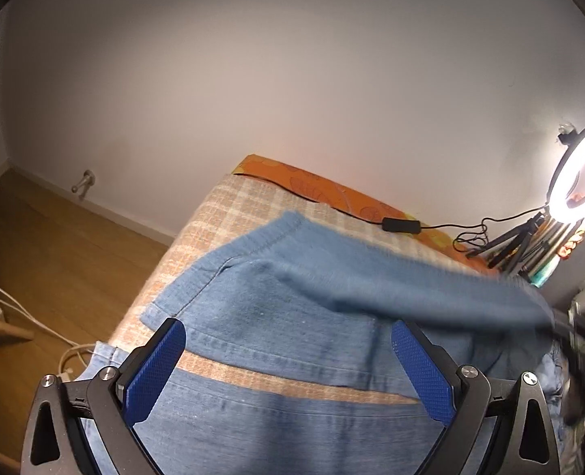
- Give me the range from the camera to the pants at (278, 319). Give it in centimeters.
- About 20 cm
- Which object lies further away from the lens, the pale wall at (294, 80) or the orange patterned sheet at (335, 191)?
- The orange patterned sheet
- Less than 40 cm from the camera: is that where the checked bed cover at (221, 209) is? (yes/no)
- Yes
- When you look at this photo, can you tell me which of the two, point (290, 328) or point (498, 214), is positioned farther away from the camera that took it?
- Point (498, 214)
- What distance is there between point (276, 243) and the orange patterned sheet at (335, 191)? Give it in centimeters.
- About 18 cm
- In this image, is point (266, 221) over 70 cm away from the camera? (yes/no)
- No
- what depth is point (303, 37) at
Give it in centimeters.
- About 27 cm
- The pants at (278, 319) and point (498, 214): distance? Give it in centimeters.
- About 48 cm
